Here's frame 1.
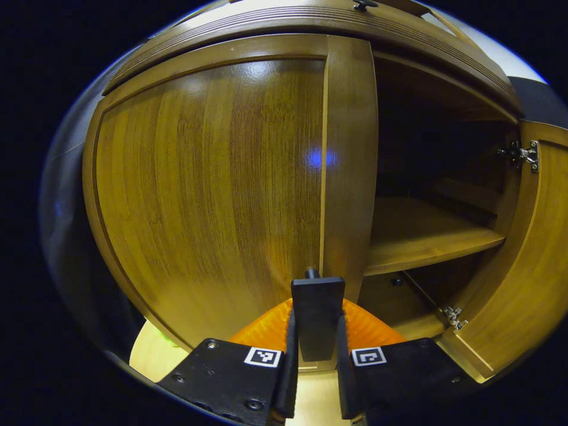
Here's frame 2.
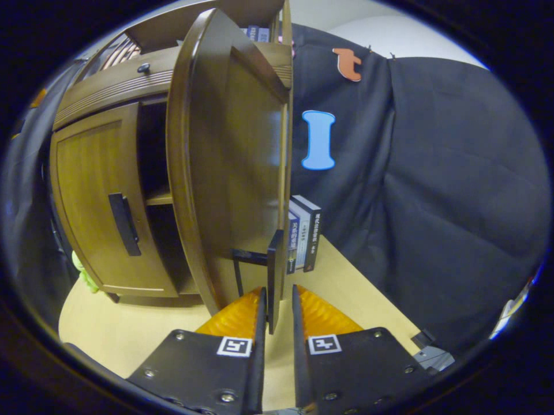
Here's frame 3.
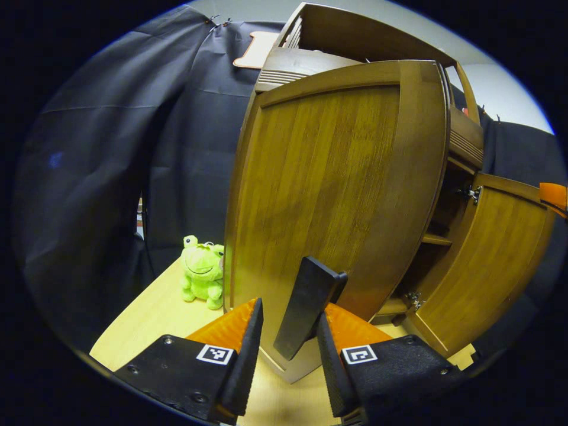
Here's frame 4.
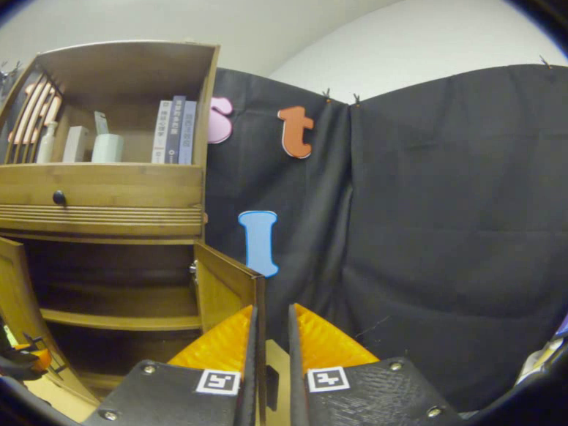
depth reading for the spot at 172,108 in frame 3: 51.8 cm.
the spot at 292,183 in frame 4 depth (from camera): 102.1 cm.
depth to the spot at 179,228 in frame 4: 40.6 cm.
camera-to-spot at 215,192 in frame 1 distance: 12.5 cm.
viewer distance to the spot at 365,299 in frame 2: 47.0 cm.
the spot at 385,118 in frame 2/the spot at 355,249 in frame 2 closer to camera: The spot at 385,118 in frame 2.
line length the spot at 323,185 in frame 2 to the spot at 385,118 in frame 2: 55.8 cm.
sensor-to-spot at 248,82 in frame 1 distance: 9.7 cm.
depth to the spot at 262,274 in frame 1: 14.5 cm.
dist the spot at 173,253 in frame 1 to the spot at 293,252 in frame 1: 10.5 cm.
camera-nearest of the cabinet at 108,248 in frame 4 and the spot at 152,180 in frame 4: The spot at 152,180 in frame 4.
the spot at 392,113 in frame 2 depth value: 73.8 cm.
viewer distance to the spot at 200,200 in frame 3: 73.1 cm.
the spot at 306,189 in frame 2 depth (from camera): 80.2 cm.
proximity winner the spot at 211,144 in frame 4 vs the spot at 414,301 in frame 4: The spot at 414,301 in frame 4.
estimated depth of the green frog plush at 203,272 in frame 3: 47.9 cm.
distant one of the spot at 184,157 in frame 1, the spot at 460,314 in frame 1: The spot at 460,314 in frame 1.
